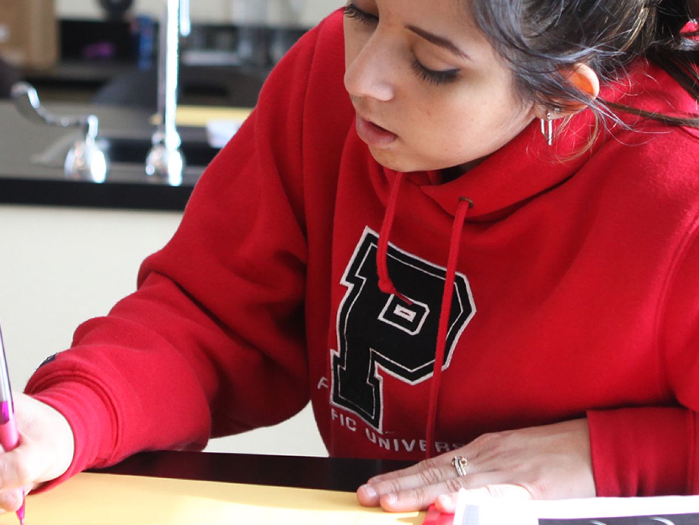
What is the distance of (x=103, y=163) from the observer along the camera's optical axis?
179cm

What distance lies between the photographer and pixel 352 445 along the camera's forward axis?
3.31 ft

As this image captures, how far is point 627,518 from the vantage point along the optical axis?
2.16ft

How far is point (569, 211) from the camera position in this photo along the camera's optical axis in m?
0.83

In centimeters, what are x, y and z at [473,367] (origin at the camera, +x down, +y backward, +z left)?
(9, -88, -10)

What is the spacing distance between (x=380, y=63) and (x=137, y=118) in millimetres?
1765

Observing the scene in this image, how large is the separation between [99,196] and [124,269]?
0.42 feet

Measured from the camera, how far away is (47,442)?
708 millimetres

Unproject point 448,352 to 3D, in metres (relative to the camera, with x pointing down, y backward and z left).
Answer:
(0.08, -0.89, -0.08)

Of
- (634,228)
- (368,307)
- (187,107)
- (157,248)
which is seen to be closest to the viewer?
(634,228)

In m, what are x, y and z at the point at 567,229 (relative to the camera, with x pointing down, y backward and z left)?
(-0.03, -0.83, -0.17)

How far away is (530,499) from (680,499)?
11 cm

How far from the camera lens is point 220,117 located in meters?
2.40

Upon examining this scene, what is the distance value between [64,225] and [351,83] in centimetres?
112

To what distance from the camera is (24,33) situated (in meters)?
3.72

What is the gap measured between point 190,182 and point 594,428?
1089mm

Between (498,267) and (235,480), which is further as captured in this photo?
(498,267)

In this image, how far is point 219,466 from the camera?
29.8 inches

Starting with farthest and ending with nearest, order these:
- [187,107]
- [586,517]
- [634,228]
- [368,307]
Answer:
[187,107]
[368,307]
[634,228]
[586,517]

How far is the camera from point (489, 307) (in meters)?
0.88

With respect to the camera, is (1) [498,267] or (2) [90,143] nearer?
(1) [498,267]

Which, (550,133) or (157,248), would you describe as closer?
(550,133)

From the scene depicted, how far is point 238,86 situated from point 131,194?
1.10 m
